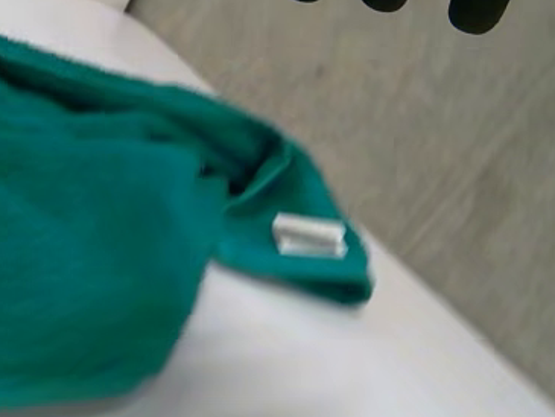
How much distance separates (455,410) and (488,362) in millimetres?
140

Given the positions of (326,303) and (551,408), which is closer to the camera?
(326,303)

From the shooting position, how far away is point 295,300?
0.379 metres

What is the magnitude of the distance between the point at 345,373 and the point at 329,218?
11.6cm

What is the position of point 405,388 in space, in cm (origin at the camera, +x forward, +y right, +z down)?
(37.8, 7.7, 11.0)

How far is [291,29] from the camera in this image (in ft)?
2.381

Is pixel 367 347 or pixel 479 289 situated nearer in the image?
pixel 367 347

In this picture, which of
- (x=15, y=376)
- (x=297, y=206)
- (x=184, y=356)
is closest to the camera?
(x=15, y=376)

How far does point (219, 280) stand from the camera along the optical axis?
1.114ft

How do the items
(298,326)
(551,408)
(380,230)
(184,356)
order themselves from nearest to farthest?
1. (184,356)
2. (298,326)
3. (551,408)
4. (380,230)

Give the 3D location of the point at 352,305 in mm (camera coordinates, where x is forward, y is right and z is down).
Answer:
(421, 50, 66)

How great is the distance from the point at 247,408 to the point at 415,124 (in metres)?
0.429

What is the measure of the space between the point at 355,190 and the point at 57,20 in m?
0.369

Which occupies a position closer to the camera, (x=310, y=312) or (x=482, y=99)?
(x=310, y=312)

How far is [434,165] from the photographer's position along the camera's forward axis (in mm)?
612

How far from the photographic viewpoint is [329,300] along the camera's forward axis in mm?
407

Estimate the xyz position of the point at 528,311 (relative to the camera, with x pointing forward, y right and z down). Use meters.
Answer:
(0.554, 0.217, 0.090)

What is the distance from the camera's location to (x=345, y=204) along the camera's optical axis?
2.183 ft

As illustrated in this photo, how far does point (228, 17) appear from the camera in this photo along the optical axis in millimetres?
785

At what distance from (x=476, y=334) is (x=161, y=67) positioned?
453 mm

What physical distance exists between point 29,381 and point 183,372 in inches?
2.94

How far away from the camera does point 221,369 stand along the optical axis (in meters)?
0.276

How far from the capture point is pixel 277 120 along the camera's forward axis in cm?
72.6
